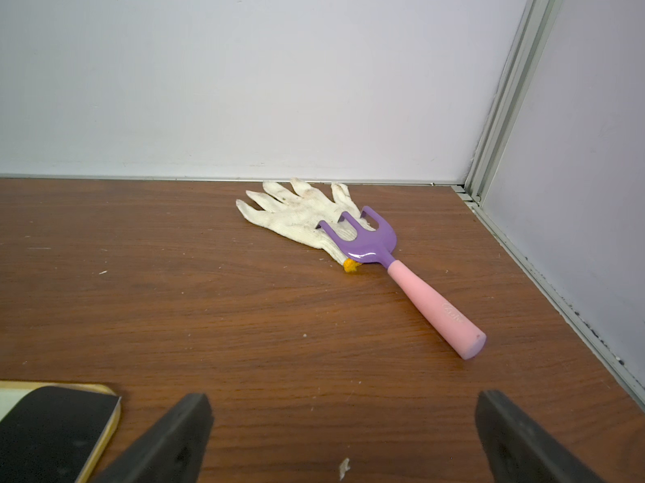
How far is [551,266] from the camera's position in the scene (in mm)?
380

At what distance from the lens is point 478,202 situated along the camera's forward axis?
0.53 metres

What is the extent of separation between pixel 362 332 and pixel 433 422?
0.262ft

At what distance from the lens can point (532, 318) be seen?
264 mm

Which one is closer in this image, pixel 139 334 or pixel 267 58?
pixel 139 334

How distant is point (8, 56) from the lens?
0.37m

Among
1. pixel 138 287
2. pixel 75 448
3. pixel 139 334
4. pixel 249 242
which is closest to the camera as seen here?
pixel 75 448

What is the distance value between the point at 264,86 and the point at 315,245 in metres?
0.26

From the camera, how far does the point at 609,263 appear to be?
1.000 feet

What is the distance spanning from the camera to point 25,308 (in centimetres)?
25.2

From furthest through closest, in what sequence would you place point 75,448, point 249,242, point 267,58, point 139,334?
point 267,58 > point 249,242 > point 139,334 > point 75,448

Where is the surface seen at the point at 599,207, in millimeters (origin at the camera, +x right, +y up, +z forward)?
(335, 39, 318)

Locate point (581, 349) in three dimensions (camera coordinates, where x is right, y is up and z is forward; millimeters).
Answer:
(236, -92, 240)

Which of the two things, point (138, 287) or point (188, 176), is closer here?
point (138, 287)

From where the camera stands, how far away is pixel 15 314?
246mm

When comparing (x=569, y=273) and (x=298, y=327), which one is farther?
(x=569, y=273)

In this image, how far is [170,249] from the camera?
32.3 cm

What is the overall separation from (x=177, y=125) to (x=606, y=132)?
579 millimetres

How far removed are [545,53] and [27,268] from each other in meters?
0.71

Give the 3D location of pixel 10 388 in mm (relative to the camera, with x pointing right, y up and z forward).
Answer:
(-215, -94, 196)

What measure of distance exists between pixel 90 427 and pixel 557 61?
0.63m

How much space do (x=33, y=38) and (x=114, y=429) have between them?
0.47 metres

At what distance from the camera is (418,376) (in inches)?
8.34
